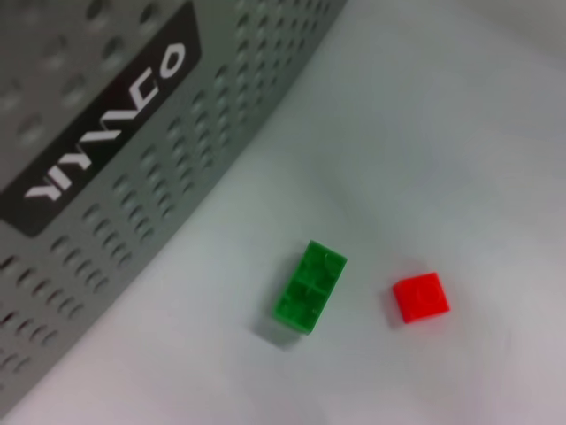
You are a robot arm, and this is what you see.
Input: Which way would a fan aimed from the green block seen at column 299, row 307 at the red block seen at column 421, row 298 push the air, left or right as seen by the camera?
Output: right
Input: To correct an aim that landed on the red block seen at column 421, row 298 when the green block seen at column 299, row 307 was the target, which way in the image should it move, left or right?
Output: left
